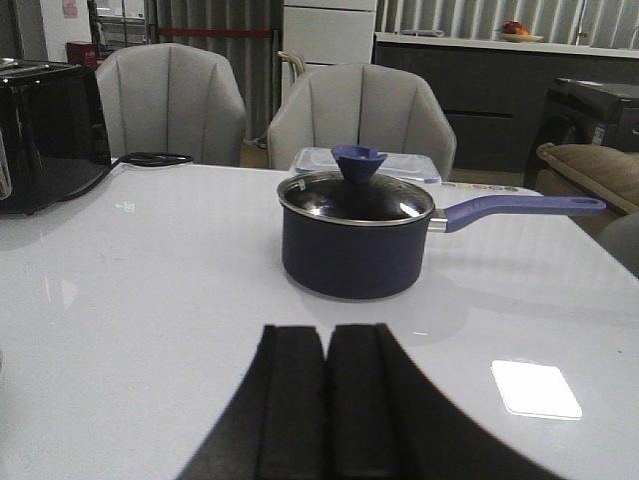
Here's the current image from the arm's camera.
From the lens, the dark lidded pot at (356, 235) is about 47.3 cm away.
For point (109, 65) versus point (103, 424), the deeper object is point (109, 65).
Between the dark lidded pot at (356, 235) and point (432, 302), the distance is 12.0 cm.
The distance from the camera to point (437, 228) is 54.3 cm.
Of point (612, 190) and point (332, 446), the shallower in depth is point (332, 446).
The range from the camera to point (432, 302) is 52.0 cm.
